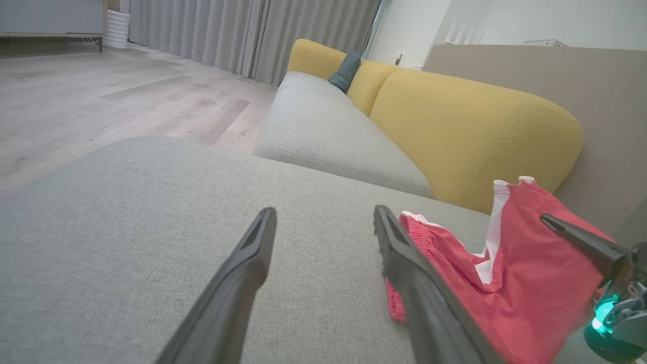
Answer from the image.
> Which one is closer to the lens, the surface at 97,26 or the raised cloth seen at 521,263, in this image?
The raised cloth seen at 521,263
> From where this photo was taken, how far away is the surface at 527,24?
~130.0 cm
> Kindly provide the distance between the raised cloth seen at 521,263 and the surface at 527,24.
~170.8 cm
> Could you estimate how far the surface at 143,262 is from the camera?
~21.6 cm
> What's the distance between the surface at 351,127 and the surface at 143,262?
~87.3 cm
